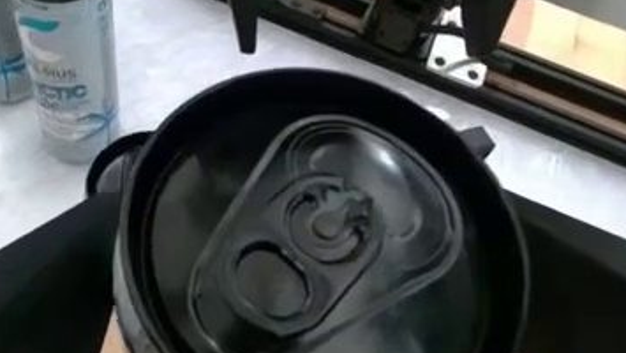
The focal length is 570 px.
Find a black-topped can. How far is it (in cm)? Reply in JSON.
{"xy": [321, 255], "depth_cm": 8.5}
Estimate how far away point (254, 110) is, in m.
0.099
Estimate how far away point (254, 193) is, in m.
0.089
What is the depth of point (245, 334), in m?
0.081
